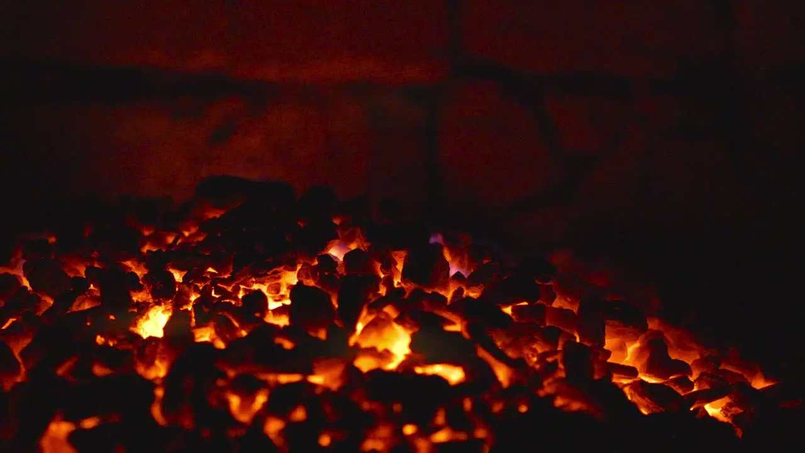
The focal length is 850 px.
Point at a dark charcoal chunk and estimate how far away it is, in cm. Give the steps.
Position in the image: (109, 397)
Edges: (63, 403), (153, 392)
Size in the image = sqrt((153 - 63)^2 + (403 - 392)^2) = 91 px
Real size ≈ 5.5 cm
Depth = focal length * real size / size in the image = 850 * 5.5 / 91 = 51.4 cm
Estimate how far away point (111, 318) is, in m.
0.58
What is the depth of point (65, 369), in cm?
53.9
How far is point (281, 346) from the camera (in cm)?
54.3
